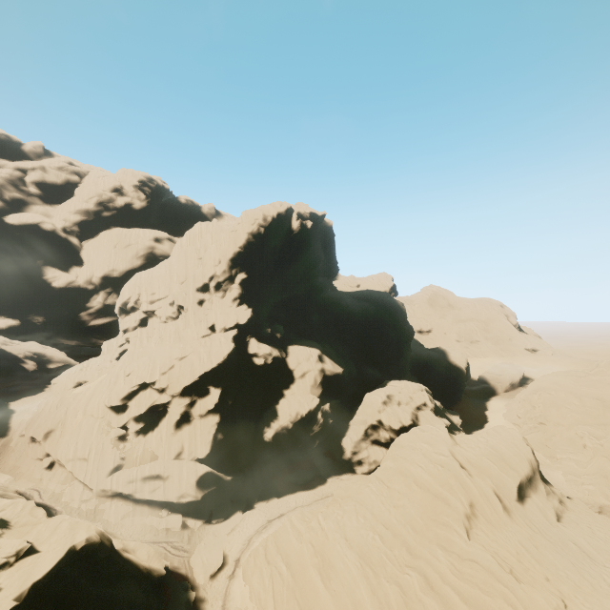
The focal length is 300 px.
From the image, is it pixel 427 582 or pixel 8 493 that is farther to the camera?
pixel 8 493

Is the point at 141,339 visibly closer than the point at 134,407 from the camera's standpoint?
No

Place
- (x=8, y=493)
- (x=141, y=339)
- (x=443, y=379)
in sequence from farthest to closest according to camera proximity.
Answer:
(x=443, y=379), (x=141, y=339), (x=8, y=493)

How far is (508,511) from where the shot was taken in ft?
76.5

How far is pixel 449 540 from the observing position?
67.3ft

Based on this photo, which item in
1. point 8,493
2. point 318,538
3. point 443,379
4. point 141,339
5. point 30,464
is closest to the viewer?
point 318,538

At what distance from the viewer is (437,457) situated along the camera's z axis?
26.7 m

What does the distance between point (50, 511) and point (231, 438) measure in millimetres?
20094

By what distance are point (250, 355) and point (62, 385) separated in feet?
114

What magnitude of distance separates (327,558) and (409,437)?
13.4 metres

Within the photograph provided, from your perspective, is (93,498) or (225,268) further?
(225,268)

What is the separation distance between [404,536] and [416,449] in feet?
25.3

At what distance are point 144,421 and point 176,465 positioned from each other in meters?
7.96

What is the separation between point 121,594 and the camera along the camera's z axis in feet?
67.5

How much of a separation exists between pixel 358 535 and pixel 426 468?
25.5ft

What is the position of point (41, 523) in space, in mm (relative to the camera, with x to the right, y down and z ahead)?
(-18483, 15341, 21391)

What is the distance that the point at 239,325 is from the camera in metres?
48.0

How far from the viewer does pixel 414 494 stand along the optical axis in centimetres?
2483

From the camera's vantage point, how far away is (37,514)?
22.1 m

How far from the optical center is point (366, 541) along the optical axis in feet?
72.7

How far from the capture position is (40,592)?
16562mm

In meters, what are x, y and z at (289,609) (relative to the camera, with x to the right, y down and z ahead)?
(-1.15, 22.18, 22.22)

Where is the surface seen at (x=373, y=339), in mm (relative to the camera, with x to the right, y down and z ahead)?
(14188, 7243, 63500)
